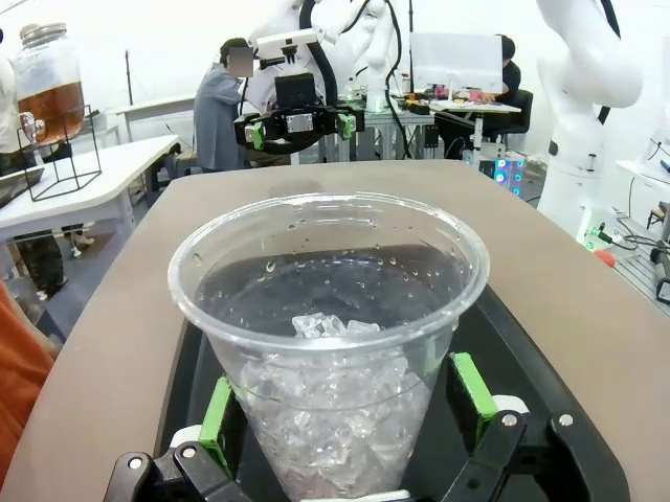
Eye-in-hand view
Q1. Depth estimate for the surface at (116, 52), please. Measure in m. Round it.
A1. Estimated at 2.87 metres.

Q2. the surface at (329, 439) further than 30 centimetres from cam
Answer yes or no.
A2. No.

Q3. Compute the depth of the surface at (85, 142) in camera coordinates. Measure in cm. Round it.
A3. That's 252 centimetres.

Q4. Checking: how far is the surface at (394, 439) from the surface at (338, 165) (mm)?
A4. Roughly 653 millimetres in a straight line.

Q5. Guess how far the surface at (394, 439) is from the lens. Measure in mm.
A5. Maybe 109 millimetres.

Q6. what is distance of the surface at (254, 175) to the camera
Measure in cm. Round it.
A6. It's 67 centimetres away.

